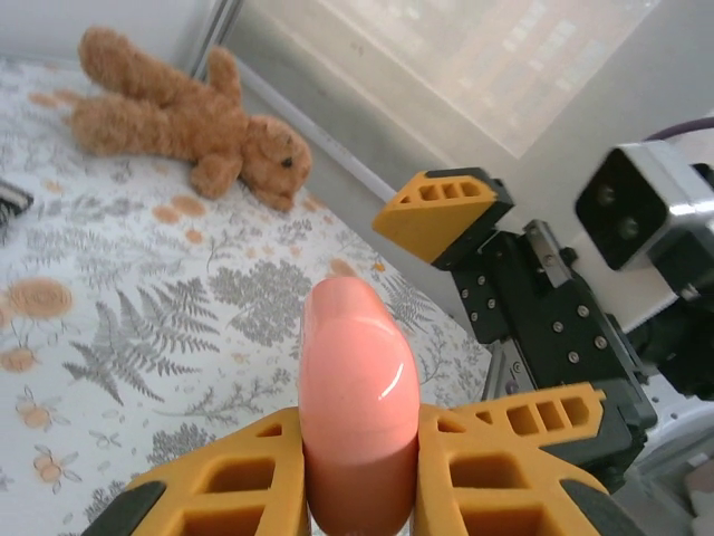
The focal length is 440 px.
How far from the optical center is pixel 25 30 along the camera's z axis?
570mm

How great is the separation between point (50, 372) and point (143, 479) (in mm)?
288

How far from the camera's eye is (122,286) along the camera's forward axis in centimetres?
37.8

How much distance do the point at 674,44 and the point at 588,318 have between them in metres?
0.63

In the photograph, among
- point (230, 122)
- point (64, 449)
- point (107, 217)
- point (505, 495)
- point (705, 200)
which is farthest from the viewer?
point (230, 122)

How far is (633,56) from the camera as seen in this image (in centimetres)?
62.5

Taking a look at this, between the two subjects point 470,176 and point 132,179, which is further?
point 132,179

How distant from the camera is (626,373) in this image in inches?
7.18

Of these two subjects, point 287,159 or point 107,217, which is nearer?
point 107,217

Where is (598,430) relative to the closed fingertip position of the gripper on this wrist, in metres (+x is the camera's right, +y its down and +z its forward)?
(0.090, 0.026, 0.069)

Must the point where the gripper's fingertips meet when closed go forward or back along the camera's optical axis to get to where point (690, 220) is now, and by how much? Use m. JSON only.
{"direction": "forward", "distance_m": 0.066}

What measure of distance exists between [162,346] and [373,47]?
62.6 centimetres

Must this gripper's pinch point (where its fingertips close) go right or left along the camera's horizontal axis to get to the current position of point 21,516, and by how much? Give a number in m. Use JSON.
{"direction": "left", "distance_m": 0.178}

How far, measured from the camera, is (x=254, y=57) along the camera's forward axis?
841mm

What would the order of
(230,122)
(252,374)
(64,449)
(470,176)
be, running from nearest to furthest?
(470,176) → (64,449) → (252,374) → (230,122)

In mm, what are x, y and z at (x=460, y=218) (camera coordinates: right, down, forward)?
(57, -26, 232)

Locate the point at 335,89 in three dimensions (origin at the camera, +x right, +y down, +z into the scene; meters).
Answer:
(-0.031, -0.326, 0.802)

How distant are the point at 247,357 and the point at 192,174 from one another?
266 mm

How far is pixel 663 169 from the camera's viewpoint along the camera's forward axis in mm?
169

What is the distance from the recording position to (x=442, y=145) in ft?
2.49

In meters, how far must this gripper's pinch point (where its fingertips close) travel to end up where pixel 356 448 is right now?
0.02

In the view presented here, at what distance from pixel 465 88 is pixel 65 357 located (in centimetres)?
67.1

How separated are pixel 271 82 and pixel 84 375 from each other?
2.274ft

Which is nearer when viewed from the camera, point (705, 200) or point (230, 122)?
point (705, 200)

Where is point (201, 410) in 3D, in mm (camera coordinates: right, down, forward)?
(-116, 109, 336)

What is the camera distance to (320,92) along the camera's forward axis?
813 millimetres

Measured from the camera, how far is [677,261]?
6.66 inches
